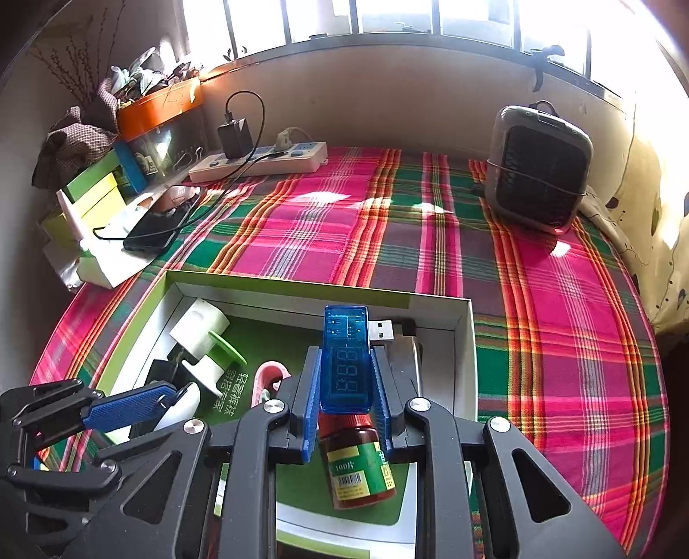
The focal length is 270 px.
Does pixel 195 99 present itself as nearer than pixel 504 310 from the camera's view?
No

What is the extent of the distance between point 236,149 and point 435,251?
36.8cm

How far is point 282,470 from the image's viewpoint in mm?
124

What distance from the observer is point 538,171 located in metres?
0.197

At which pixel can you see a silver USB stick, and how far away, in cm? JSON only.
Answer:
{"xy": [401, 344], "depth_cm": 16.0}

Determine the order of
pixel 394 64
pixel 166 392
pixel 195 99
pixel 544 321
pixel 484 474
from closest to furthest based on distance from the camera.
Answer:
1. pixel 484 474
2. pixel 166 392
3. pixel 544 321
4. pixel 394 64
5. pixel 195 99

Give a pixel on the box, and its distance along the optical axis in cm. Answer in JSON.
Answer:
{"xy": [467, 344], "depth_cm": 13.8}

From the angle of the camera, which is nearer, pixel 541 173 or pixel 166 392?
pixel 166 392

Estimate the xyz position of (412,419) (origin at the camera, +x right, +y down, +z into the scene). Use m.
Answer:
(0.022, 0.041, 0.073)

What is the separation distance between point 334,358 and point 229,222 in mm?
240

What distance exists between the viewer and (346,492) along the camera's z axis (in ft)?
0.303

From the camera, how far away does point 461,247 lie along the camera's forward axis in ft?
0.768

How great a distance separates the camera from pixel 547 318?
0.563ft

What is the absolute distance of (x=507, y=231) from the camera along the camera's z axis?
244mm

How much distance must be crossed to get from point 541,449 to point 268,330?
0.213 metres

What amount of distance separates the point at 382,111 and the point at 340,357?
45.1 cm

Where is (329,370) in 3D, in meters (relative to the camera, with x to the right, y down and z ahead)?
(-0.006, 0.038, 0.118)

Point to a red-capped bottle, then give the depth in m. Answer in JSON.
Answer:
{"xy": [360, 467], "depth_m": 0.099}

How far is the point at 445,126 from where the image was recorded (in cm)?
37.3

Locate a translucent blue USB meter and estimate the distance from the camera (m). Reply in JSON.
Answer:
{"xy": [346, 357], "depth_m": 0.119}

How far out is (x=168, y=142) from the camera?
433 mm
